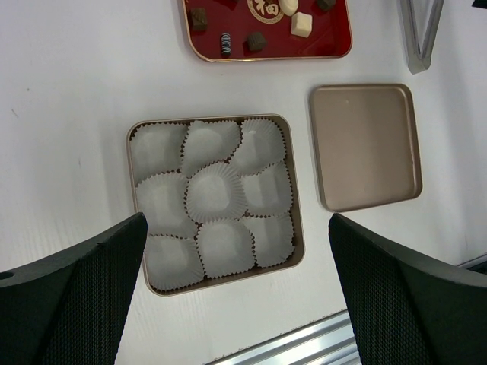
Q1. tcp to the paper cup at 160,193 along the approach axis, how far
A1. 128 millimetres

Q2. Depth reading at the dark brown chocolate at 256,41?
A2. 383 millimetres

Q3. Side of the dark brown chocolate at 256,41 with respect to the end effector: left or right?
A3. right

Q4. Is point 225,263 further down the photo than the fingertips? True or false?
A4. true

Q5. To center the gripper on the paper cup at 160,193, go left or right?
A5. left

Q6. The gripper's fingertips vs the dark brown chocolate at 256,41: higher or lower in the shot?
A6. lower

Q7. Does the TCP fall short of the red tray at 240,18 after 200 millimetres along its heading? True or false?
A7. true

